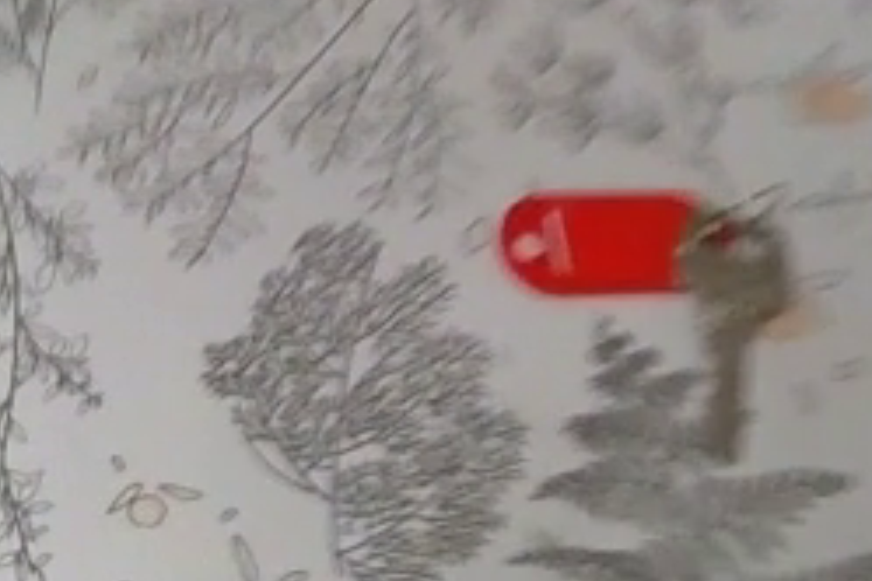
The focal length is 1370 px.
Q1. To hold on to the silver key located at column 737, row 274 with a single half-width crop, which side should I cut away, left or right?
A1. left

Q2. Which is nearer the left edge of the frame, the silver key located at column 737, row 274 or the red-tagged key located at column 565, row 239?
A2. the red-tagged key

